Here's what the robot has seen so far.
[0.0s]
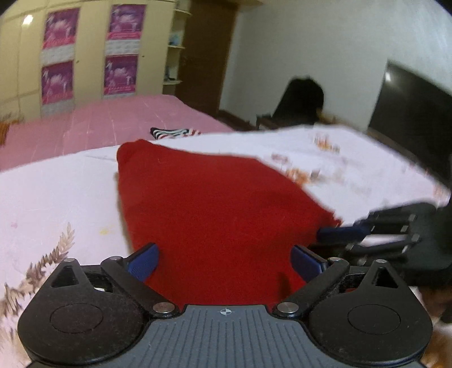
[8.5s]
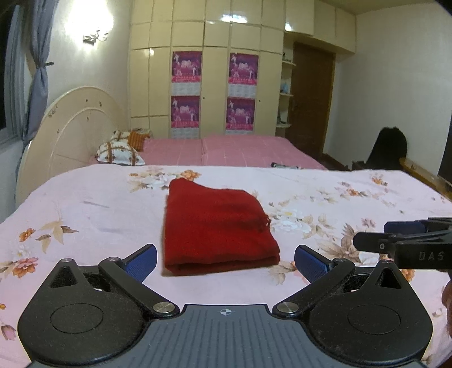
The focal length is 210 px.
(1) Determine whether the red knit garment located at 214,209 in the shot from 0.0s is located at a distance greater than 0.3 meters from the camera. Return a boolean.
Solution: False
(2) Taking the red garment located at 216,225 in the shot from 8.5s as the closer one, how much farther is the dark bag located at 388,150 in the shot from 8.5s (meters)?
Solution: About 1.58 meters further away.
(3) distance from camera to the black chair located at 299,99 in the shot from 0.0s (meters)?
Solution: It's about 2.10 meters away.
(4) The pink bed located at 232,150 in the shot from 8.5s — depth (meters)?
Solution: The pink bed located at 232,150 in the shot from 8.5s sits about 1.72 meters away.
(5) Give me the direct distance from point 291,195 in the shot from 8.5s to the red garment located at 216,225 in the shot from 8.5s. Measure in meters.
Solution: I'd say 0.33 meters.
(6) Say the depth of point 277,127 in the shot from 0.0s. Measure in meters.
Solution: About 2.03 meters from the camera.
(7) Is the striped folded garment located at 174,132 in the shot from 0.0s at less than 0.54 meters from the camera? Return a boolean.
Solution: False
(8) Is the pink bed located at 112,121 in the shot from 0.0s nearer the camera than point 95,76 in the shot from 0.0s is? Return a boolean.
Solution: True
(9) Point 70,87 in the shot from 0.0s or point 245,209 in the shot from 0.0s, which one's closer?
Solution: Looks like point 245,209 in the shot from 0.0s.
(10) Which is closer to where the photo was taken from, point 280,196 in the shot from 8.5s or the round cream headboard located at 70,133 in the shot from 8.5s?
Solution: Point 280,196 in the shot from 8.5s, it seems.
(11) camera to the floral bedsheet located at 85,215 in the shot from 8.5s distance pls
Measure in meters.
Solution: 0.47 meters, roughly.
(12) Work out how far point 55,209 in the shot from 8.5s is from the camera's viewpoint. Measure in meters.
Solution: Estimated at 0.46 meters.
